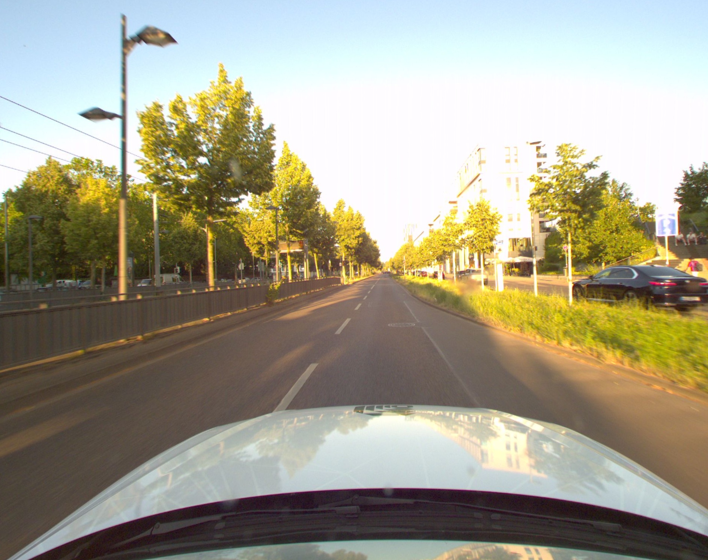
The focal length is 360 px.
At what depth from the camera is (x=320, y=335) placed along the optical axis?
8.90 metres

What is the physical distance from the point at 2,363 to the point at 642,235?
39312 millimetres

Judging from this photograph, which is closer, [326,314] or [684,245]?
[326,314]

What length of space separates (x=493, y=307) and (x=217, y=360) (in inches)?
340

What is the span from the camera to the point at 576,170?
11.1 meters

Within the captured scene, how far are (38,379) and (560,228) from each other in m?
12.4

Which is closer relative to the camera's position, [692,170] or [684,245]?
[684,245]

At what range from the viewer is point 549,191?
11637 mm

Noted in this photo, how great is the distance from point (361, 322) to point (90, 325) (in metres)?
6.55

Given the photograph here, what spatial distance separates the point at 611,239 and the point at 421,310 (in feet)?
77.9

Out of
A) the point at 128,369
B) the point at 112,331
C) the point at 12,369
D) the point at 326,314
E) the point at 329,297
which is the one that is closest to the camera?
the point at 12,369

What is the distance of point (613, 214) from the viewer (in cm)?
2852

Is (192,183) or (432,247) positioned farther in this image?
(432,247)

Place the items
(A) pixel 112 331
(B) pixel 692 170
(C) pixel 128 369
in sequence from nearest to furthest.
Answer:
(C) pixel 128 369
(A) pixel 112 331
(B) pixel 692 170

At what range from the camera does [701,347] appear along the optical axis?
4798 millimetres

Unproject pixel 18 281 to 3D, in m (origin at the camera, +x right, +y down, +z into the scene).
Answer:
(-39.02, 0.04, 45.48)

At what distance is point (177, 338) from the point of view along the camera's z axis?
327 inches

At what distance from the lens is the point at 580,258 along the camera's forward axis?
3564cm

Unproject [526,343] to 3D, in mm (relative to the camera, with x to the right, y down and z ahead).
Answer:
(3516, 1270, 7197)

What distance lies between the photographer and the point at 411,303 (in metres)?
17.5

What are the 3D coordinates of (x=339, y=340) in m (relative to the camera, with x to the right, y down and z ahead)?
(-0.30, 1.31, 8.13)

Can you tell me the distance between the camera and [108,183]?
22672 mm

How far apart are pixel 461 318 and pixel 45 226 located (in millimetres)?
35265
